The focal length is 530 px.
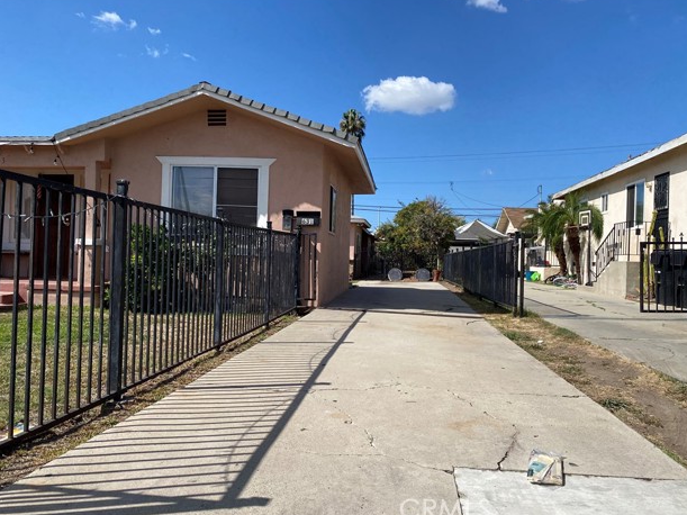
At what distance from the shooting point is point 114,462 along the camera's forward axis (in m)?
3.37

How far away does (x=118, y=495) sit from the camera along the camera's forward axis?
9.71ft

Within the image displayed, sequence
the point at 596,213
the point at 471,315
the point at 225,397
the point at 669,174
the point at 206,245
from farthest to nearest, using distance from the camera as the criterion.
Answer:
the point at 596,213, the point at 669,174, the point at 471,315, the point at 206,245, the point at 225,397

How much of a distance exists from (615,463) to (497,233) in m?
39.8

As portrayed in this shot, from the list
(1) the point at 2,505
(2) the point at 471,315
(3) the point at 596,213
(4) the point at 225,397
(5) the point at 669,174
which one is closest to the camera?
(1) the point at 2,505

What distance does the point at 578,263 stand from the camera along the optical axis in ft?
79.4

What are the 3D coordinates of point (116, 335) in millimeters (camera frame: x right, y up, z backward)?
(-1903, -654, -4442)

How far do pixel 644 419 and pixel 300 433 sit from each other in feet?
9.90

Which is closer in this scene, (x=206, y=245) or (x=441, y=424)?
(x=441, y=424)

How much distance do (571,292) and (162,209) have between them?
17.5m

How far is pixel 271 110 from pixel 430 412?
26.5 feet

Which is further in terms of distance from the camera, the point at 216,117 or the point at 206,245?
the point at 216,117

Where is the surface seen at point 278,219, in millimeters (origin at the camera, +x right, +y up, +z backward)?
(-1435, 828, -11666)

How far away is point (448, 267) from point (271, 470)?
975 inches

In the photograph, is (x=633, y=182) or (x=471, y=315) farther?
(x=633, y=182)

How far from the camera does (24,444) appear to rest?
358 centimetres

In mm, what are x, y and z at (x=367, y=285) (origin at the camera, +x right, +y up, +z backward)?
(1034, -1211, -23420)

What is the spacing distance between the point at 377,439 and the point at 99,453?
1.91m

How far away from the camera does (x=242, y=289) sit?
748cm

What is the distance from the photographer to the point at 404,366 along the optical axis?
248 inches

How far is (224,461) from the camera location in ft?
11.3

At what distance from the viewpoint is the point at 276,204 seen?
1166 cm

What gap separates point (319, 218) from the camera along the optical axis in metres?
11.5
